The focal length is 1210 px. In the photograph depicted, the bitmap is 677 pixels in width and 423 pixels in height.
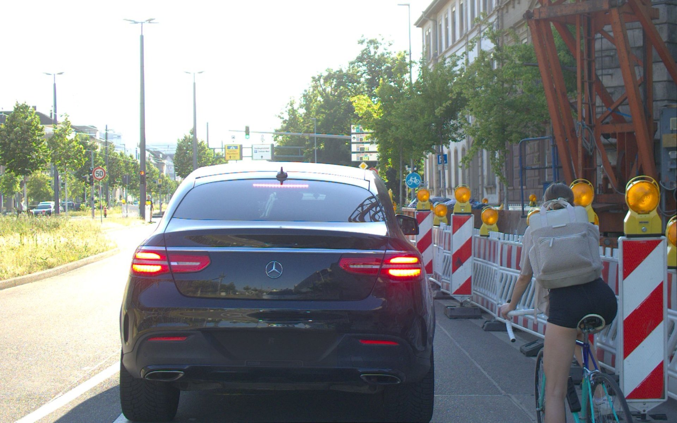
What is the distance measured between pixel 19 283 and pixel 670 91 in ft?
33.6

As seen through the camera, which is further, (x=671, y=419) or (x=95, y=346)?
(x=95, y=346)

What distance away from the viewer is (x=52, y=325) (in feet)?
45.2

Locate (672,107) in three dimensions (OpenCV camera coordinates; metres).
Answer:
(4.73, -1.39, 16.98)

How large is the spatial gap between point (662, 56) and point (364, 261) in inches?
378

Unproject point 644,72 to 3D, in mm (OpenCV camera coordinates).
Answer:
(3762, -1634, 14746)

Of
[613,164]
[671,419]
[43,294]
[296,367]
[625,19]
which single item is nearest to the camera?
[296,367]

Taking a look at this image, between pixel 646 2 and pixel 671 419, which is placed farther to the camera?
pixel 646 2

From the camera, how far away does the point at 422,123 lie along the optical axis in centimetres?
4290

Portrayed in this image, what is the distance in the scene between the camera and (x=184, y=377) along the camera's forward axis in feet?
23.1

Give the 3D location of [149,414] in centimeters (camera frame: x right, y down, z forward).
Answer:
(-118, 130, 764)

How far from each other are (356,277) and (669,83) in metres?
11.3

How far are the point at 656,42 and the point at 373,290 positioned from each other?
11414 mm

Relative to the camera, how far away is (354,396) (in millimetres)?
7889

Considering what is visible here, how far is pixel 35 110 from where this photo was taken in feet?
165

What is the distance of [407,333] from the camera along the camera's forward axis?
7043 mm

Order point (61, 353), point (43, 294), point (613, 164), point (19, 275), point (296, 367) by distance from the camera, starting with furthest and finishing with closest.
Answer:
point (19, 275)
point (43, 294)
point (613, 164)
point (61, 353)
point (296, 367)

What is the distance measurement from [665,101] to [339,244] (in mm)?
9502

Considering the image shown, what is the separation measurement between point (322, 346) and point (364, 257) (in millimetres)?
573

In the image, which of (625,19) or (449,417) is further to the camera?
(625,19)

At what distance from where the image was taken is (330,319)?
23.0ft

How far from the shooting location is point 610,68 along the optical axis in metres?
17.7

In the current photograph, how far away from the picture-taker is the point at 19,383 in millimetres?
9548
